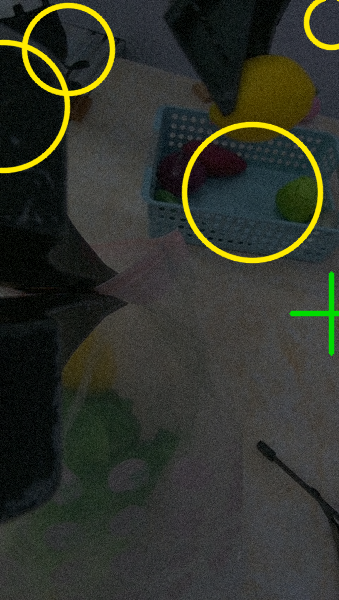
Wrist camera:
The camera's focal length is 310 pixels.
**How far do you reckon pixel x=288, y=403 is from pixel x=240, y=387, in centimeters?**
Estimated: 6.2cm.

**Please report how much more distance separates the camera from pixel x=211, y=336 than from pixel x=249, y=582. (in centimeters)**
Around 10.8cm deeper.

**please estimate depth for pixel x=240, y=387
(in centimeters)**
Pixel x=240, y=387 sits about 37.4cm away.

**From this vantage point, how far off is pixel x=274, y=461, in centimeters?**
It's roughly 34.1cm from the lens.

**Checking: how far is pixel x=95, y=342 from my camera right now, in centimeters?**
Its depth is about 37.4cm.

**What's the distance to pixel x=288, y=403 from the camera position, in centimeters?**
Estimated at 37.2cm.

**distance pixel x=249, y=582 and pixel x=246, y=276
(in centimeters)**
That's roughly 34.6cm.

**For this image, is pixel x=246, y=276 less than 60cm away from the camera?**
yes

